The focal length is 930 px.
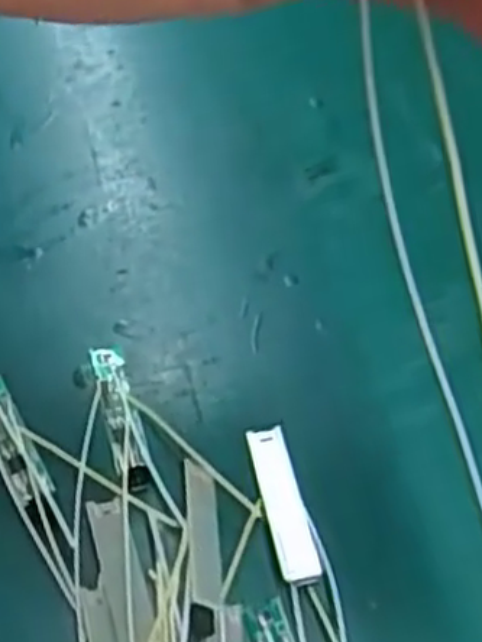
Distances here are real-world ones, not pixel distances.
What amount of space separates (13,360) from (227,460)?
5.8 cm

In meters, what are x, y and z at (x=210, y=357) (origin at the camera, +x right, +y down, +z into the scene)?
(-0.008, 0.009, 0.236)

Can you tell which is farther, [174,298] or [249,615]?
[174,298]

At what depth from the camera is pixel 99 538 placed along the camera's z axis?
21.0 centimetres

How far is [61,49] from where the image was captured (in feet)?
0.899

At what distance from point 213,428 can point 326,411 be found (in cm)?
2.8

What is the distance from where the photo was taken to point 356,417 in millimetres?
233

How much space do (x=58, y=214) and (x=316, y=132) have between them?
0.079 meters

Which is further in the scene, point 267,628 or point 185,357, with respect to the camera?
point 185,357

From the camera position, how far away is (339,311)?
0.245 m

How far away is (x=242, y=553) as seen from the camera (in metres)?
0.212

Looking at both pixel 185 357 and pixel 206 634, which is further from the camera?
pixel 185 357

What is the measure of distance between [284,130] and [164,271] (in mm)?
58

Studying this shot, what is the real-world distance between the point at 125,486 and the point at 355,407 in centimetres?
5.9

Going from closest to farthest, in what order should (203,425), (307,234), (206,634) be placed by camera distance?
(206,634) → (203,425) → (307,234)

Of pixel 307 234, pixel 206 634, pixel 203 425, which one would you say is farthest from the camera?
pixel 307 234

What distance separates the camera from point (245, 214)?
255mm

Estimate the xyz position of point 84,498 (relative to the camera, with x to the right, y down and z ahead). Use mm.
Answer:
(-35, 40, 214)

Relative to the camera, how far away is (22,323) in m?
0.235

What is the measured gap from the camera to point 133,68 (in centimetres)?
27.6

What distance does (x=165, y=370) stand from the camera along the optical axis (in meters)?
0.233

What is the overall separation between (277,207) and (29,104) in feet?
0.261

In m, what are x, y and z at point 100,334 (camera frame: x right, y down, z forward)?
(-0.036, 0.004, 0.236)
